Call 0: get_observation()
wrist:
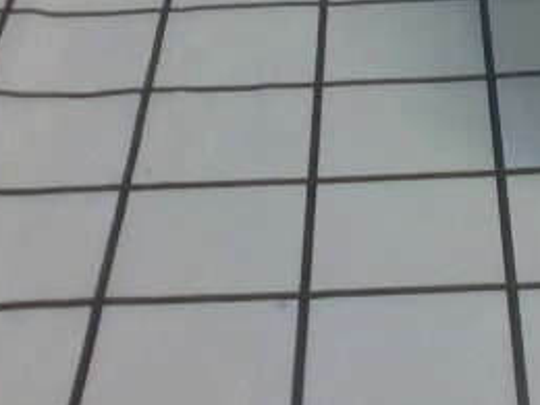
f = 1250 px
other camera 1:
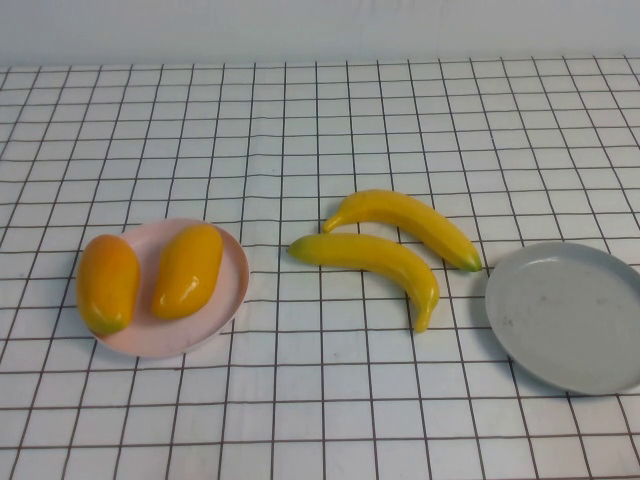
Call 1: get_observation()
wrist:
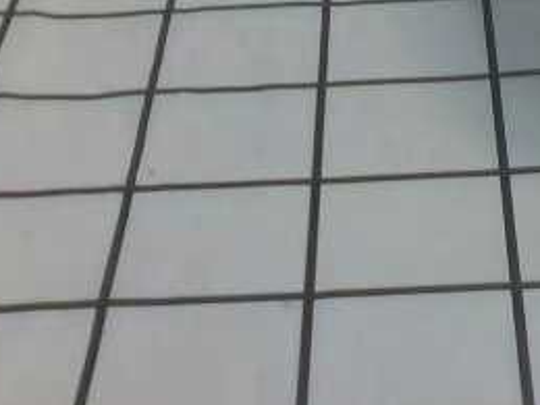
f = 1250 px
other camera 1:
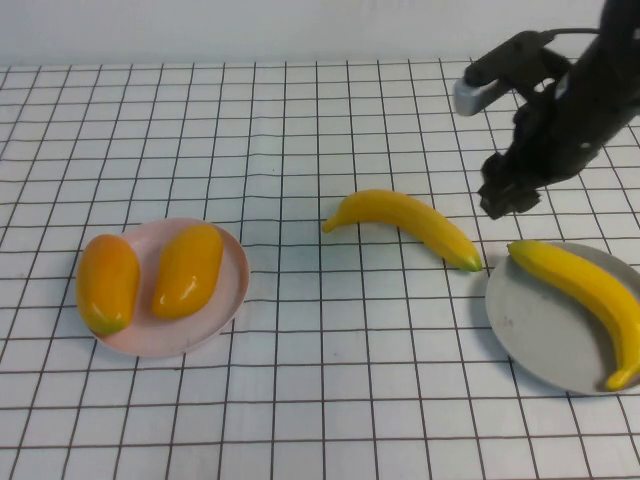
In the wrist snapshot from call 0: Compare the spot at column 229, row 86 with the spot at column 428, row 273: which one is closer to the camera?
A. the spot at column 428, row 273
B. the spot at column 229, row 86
A.
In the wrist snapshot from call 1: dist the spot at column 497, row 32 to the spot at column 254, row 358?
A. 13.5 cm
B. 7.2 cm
A.
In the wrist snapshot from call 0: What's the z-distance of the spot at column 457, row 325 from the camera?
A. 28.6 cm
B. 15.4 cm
A.
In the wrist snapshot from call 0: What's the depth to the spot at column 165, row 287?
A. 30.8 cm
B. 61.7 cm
A.
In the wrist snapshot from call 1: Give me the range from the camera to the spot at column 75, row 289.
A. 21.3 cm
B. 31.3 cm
B.
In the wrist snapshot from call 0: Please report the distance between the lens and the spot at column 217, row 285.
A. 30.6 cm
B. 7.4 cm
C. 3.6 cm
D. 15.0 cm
A.
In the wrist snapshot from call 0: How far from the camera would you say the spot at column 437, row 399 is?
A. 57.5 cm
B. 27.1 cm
B.
